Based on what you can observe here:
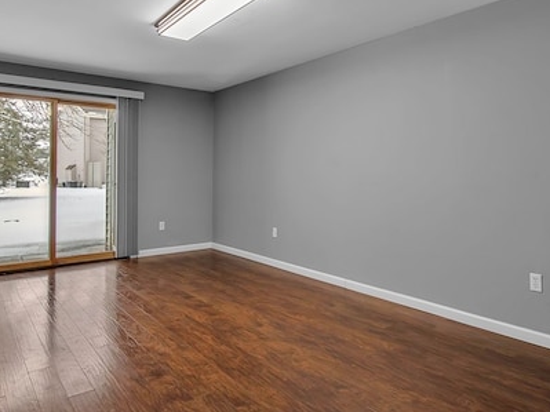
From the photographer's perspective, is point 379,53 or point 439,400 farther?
point 379,53

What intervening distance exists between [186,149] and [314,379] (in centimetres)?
452

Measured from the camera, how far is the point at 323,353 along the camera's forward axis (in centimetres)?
276

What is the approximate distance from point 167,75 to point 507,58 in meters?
4.04

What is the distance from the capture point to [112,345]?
2866 millimetres

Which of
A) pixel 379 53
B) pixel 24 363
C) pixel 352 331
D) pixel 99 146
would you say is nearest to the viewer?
pixel 24 363

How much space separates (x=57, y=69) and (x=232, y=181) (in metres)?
2.71

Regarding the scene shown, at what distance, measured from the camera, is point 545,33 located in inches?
107

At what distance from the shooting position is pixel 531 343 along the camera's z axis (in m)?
2.89

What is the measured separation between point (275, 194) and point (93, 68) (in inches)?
110

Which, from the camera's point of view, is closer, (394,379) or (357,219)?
(394,379)

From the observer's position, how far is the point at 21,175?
496 cm

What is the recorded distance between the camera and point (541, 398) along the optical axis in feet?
7.19

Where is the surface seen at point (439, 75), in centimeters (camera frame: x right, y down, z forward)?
(141, -113, 336)

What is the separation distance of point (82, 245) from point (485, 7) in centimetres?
533

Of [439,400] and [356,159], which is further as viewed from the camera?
[356,159]

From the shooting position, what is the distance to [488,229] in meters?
3.12

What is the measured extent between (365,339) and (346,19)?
258 centimetres

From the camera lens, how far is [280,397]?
2.23m

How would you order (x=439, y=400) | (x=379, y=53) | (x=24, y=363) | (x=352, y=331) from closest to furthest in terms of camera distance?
(x=439, y=400)
(x=24, y=363)
(x=352, y=331)
(x=379, y=53)

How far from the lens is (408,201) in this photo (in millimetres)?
3661

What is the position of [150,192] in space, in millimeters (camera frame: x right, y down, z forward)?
(-1811, -216, 5922)

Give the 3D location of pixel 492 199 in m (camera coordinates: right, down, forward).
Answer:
(1.69, -0.06, 3.08)
